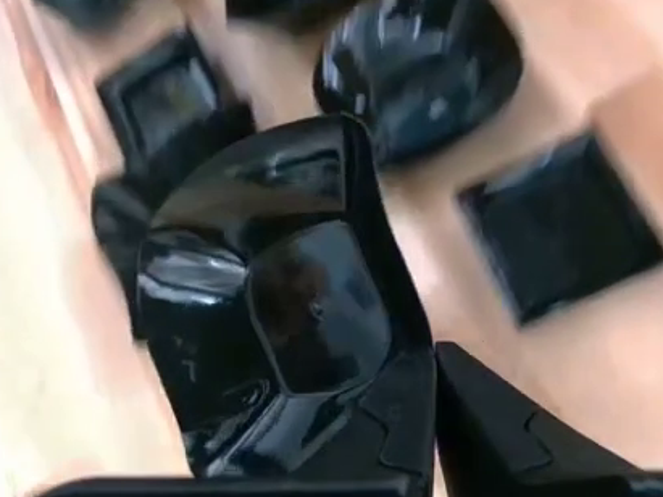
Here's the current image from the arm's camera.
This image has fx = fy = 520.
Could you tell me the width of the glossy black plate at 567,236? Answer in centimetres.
The glossy black plate at 567,236 measures 5.9 cm across.
